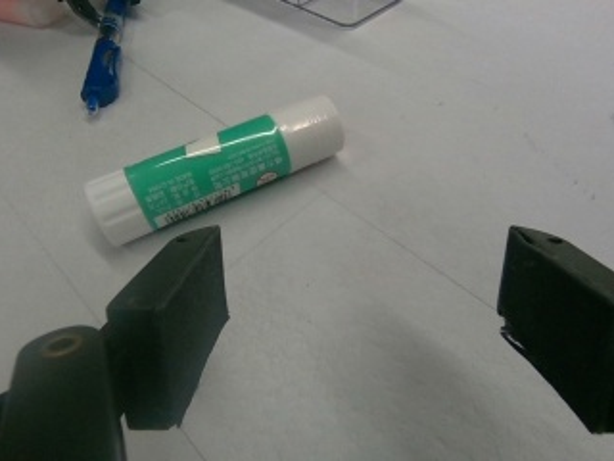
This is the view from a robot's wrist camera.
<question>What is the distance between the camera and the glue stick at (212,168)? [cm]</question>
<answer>Close to 15.1 cm.</answer>
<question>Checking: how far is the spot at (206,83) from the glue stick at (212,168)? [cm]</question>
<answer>It's about 9.3 cm.</answer>
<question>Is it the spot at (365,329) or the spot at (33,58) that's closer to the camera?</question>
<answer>The spot at (365,329) is closer to the camera.</answer>
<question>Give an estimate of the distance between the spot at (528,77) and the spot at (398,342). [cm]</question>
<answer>Straight line: 16.6 cm.</answer>
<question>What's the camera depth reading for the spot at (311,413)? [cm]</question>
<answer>Somewhere near 12.0 cm.</answer>
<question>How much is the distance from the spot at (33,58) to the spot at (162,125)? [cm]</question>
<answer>About 11.2 cm.</answer>
